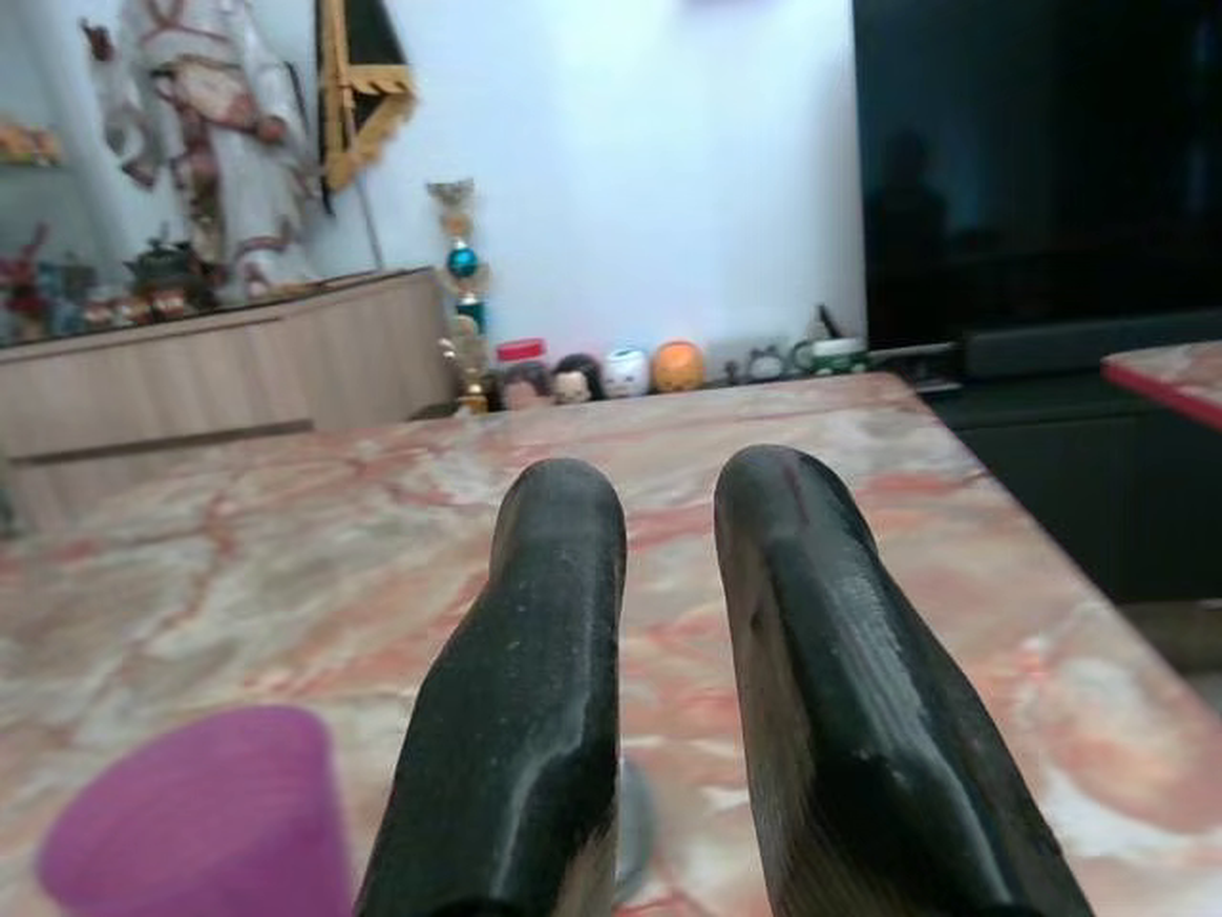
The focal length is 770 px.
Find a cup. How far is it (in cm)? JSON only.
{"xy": [193, 822], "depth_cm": 21.7}
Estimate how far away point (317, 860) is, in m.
0.196
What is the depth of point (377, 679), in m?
0.408
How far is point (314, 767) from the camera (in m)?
0.217
